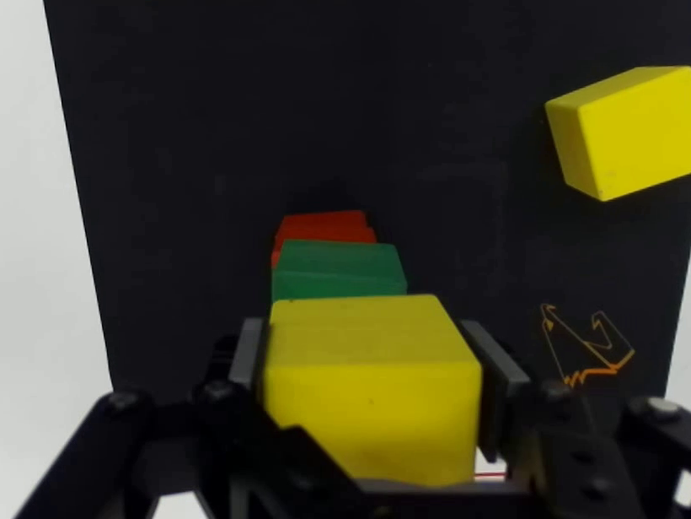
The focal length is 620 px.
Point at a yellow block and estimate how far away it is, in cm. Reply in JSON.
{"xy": [629, 129], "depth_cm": 29.0}
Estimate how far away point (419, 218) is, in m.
0.377
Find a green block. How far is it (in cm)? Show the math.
Pixel: (325, 268)
Endpoints: (274, 271), (400, 264)
Span in pixels = √((400 − 274)² + (271 − 264)²) = 126 px
Real span ≈ 5.0 cm
Depth = focal length × real span ÷ span in pixels = 620 × 5.0 ÷ 126 = 24.6 cm
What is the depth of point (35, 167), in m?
0.406
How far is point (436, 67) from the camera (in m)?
0.346
